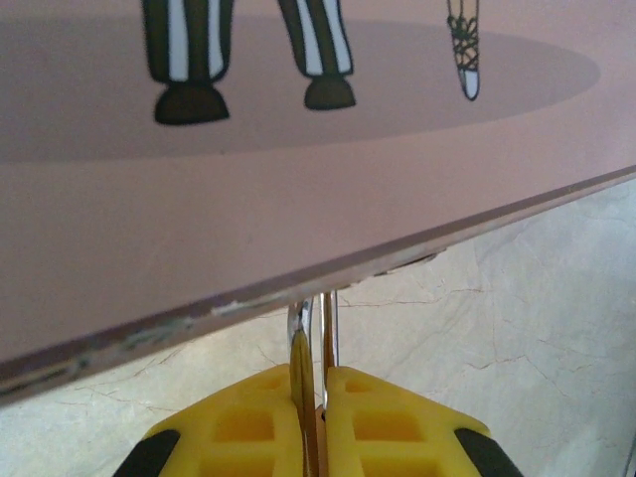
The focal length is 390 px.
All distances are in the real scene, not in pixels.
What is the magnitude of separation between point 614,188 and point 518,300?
141mm

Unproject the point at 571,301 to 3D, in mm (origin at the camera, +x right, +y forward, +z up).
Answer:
(198, 295, -47)

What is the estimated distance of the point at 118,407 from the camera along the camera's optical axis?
12.8 cm

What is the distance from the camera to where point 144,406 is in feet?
0.435

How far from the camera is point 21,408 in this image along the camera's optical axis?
4.46 inches

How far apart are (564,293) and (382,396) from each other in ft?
0.905

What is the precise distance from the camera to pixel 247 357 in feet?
0.496

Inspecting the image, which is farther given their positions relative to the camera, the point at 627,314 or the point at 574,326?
the point at 627,314

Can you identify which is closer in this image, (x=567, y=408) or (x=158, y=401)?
(x=158, y=401)

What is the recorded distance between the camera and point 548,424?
12.07 inches

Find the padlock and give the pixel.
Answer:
(300, 343)

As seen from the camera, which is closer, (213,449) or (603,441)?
(213,449)

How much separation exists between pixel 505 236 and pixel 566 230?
76 mm

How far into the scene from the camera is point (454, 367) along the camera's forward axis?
22.6 cm

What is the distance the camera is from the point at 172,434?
2.41 inches

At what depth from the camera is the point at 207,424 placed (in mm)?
64

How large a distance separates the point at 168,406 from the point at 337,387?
93 millimetres

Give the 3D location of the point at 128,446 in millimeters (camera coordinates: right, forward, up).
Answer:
(-63, 132, -71)
